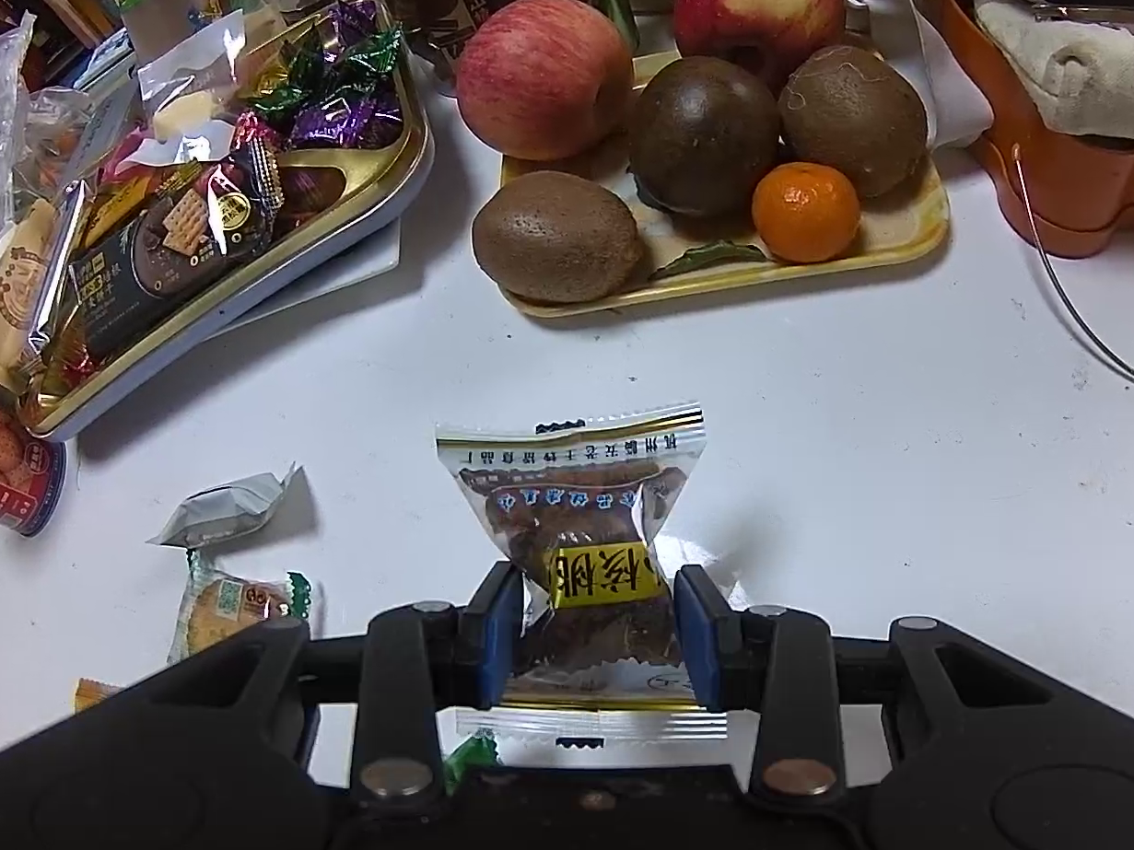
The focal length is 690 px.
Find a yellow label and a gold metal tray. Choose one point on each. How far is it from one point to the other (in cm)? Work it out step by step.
Yellow label: at (593, 575), depth ~ 13.2 cm
Gold metal tray: at (373, 171), depth ~ 26.8 cm
Difference in the image plane ~ 16.3 cm
Depth difference = 26.8 - 13.2 = 13.6 cm
Distance = sqrt(difference in the image plane**2 + depth difference**2) = sqrt(16.3**2 + 13.6**2) = 21.2 cm
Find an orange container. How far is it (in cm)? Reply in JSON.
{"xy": [1090, 189], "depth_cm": 19.6}
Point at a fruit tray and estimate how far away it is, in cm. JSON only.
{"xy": [906, 222], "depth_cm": 24.9}
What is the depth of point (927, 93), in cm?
23.1
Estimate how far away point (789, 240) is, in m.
0.238
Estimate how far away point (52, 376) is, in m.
0.290
